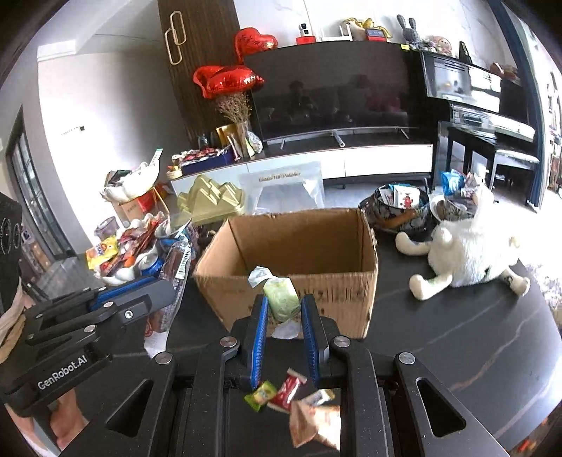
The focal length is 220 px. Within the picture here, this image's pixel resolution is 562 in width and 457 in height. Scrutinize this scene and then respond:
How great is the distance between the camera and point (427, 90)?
100.2 cm

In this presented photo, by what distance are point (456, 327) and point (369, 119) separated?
1.583m

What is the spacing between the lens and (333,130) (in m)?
1.463

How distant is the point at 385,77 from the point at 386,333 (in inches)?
66.33

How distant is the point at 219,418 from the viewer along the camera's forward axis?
0.140 feet

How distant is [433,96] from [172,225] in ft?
5.876

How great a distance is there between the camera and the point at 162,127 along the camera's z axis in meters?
2.612

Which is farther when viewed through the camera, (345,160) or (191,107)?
(191,107)

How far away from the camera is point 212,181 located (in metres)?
0.529

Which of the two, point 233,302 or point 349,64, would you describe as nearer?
point 233,302

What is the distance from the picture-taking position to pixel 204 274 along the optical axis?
0.298m

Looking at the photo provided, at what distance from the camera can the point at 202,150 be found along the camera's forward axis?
1504mm

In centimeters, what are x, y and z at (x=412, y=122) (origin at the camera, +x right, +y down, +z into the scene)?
(101.6, -95.1, 130.9)

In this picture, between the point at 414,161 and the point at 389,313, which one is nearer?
the point at 389,313

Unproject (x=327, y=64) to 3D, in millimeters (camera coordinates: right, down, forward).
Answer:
(301, -1248, 1125)

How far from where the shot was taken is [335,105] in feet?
4.383

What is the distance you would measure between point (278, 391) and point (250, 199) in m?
0.432

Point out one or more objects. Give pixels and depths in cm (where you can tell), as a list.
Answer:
- dark bench (493, 151)
- pale green wrapped snack (281, 296): 12.3 cm
